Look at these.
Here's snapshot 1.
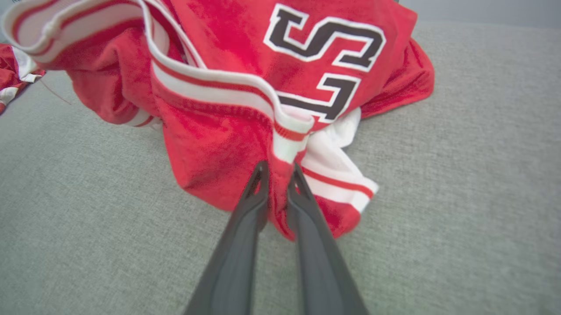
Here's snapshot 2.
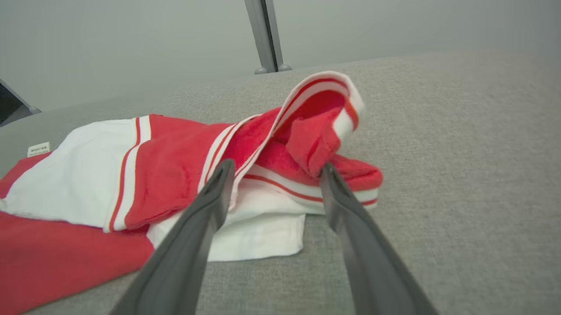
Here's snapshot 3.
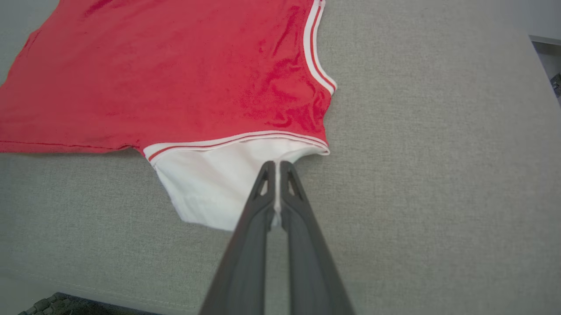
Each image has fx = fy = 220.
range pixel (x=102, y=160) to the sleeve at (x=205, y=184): 0.158 metres.
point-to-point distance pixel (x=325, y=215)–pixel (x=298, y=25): 0.228 metres.
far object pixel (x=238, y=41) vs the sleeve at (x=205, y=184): Pixel (x=238, y=41).
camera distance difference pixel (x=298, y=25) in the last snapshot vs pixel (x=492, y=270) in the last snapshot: 0.084 metres.
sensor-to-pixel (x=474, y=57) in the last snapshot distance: 0.243 metres.
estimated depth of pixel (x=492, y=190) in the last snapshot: 0.197 metres.
